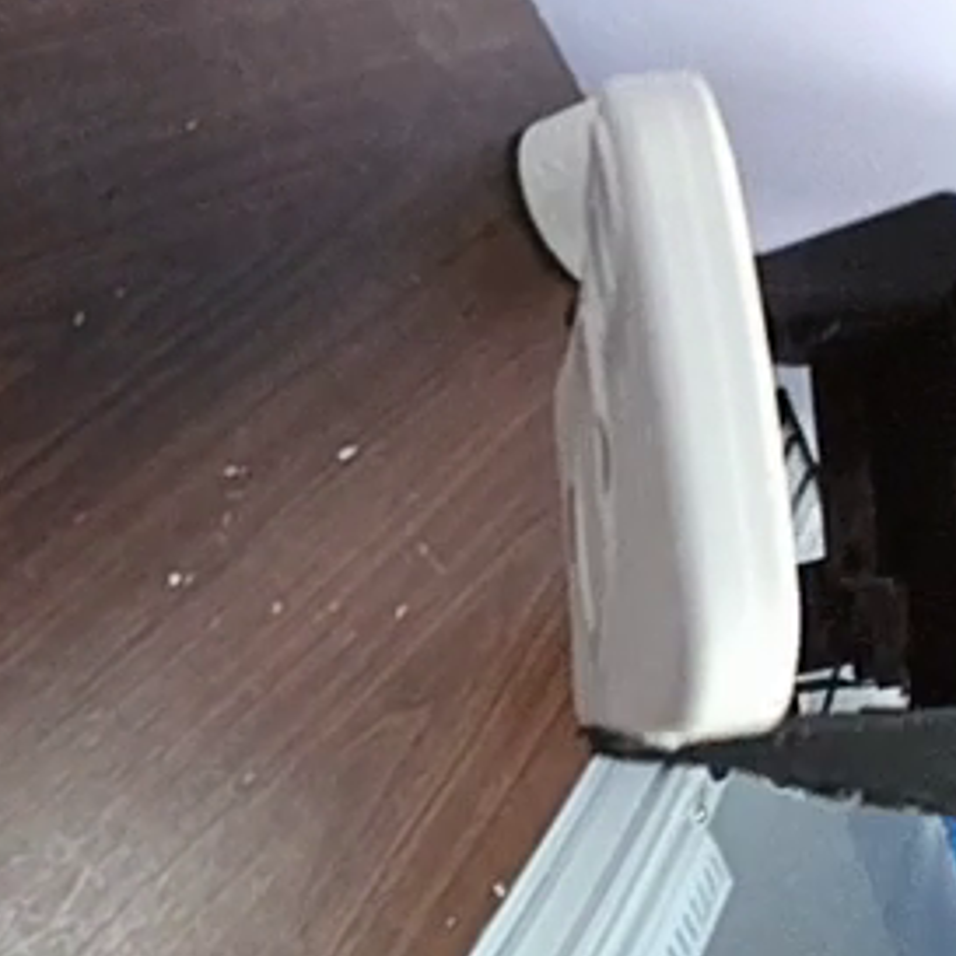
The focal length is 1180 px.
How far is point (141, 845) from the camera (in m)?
0.34
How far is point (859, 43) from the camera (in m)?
0.68
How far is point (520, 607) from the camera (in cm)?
51.0
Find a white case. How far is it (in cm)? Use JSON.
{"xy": [677, 407], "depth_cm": 11.4}
